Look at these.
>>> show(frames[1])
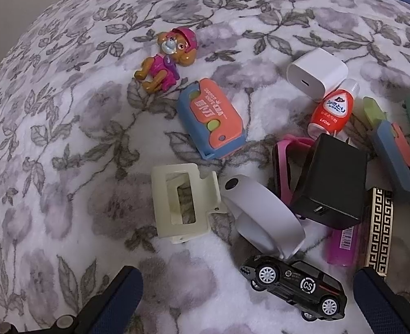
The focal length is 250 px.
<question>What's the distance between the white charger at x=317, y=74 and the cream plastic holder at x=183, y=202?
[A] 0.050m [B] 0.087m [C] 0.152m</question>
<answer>[C]</answer>
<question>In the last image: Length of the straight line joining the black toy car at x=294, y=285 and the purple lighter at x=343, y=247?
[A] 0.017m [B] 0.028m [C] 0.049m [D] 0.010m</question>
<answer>[C]</answer>
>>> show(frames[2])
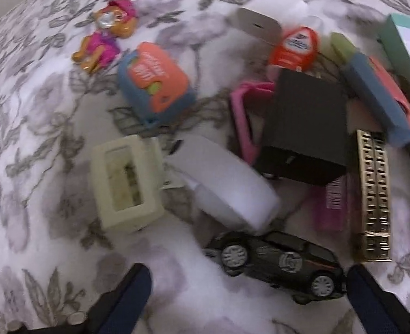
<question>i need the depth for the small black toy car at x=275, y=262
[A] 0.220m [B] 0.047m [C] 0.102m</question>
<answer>[C]</answer>
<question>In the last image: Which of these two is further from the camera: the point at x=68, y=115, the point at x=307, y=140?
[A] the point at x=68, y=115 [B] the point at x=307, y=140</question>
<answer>[A]</answer>
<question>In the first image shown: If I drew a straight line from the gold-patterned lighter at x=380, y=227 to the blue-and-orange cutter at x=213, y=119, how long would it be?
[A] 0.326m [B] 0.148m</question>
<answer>[B]</answer>
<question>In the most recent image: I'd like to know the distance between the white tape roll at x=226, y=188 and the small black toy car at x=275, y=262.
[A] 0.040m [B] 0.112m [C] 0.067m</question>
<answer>[A]</answer>
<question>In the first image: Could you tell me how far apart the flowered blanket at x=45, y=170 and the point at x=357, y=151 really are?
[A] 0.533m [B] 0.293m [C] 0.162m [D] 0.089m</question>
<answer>[B]</answer>
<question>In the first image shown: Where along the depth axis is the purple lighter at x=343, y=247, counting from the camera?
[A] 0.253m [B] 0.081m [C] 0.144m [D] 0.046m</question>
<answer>[C]</answer>
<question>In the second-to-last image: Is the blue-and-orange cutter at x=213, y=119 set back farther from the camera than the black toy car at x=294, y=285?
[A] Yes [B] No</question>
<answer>[A]</answer>
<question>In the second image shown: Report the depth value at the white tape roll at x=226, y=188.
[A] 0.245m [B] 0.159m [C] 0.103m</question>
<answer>[C]</answer>
